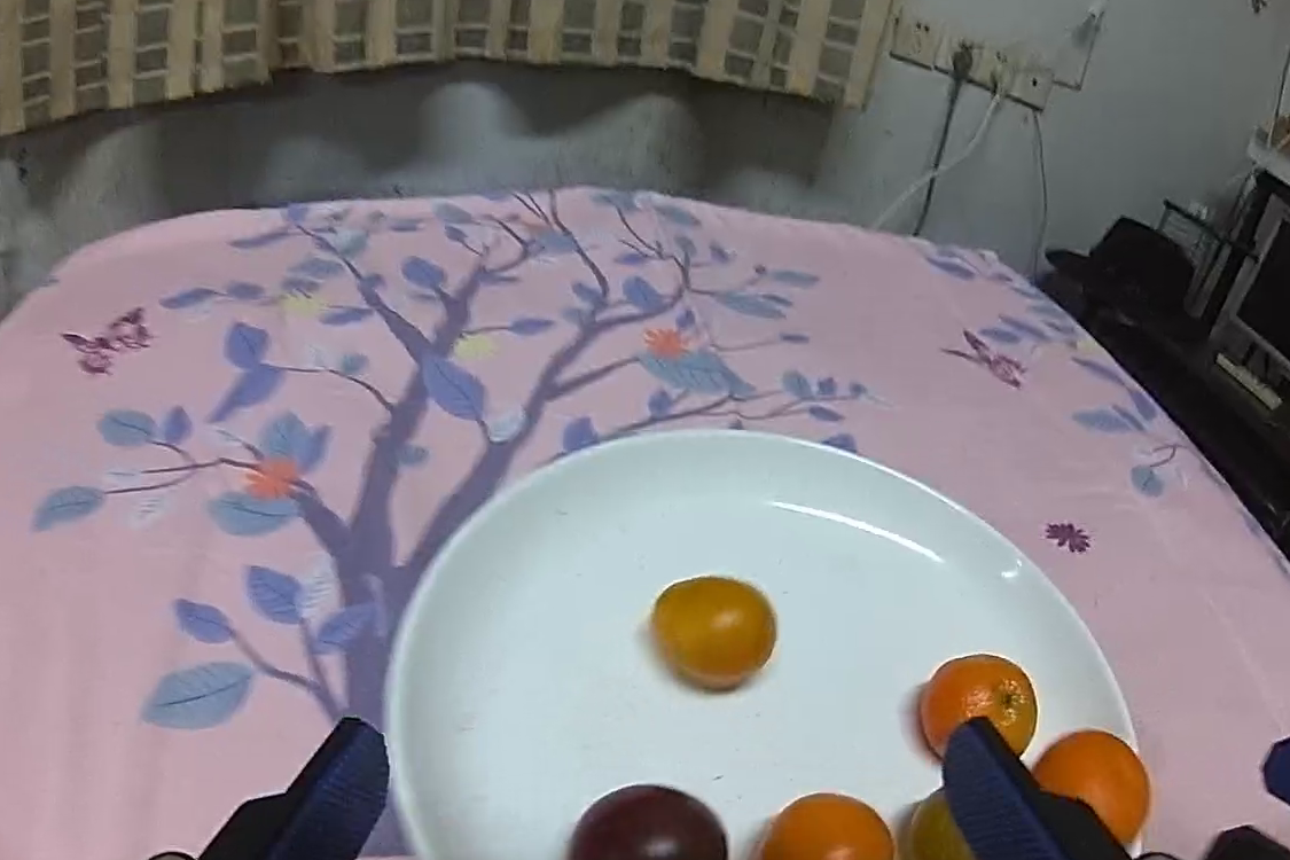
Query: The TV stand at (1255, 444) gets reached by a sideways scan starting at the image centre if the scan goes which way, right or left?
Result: right
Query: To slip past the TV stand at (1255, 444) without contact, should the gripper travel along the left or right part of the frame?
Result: left
